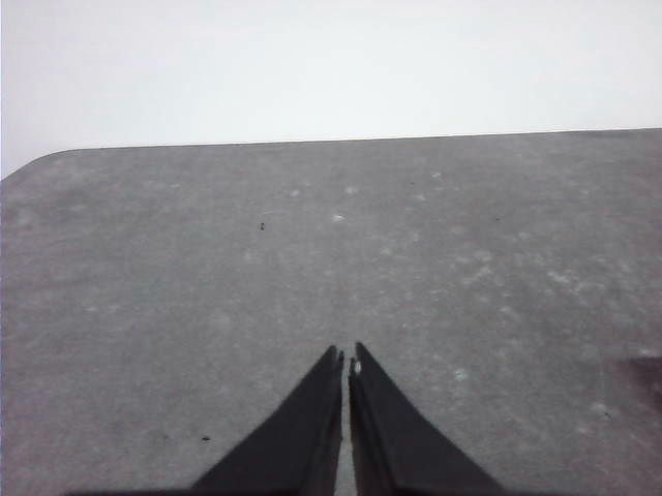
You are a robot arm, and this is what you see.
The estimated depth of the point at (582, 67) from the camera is 684 millimetres.
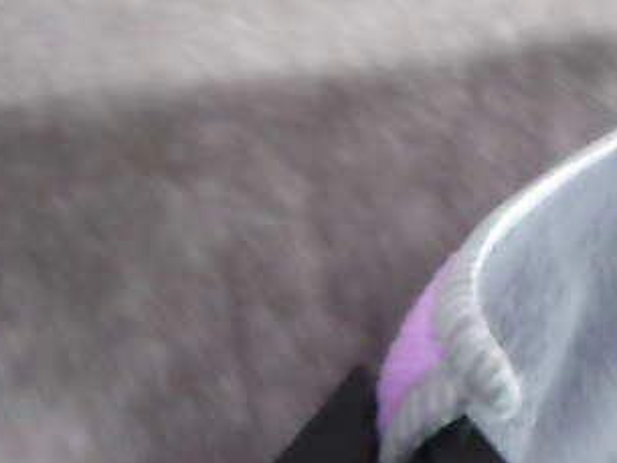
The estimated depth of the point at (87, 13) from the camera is 149 millimetres.
